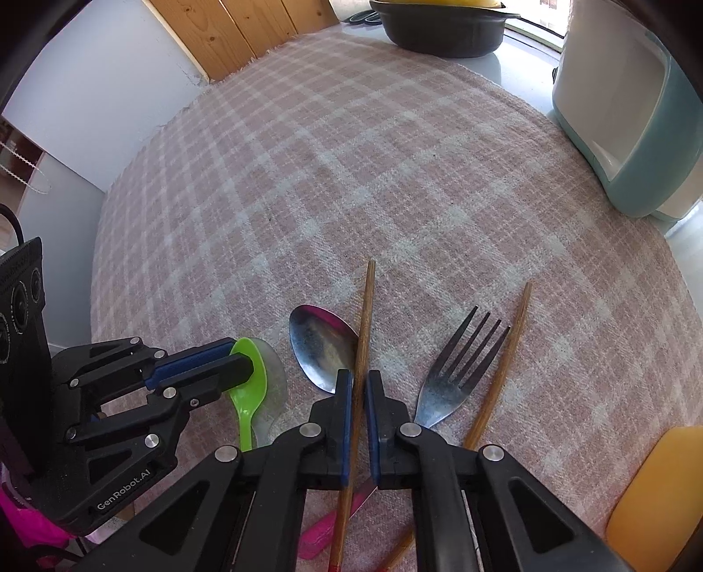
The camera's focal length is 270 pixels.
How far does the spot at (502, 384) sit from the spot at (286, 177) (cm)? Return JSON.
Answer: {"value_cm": 19.5}
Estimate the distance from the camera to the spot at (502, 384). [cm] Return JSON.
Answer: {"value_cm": 11.2}
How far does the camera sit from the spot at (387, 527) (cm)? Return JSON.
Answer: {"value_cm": 10.8}
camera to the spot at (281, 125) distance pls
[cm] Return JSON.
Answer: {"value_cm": 20.8}
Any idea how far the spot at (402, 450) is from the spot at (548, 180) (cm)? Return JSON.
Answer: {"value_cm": 18.3}
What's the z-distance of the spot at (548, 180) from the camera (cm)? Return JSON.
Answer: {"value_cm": 13.2}
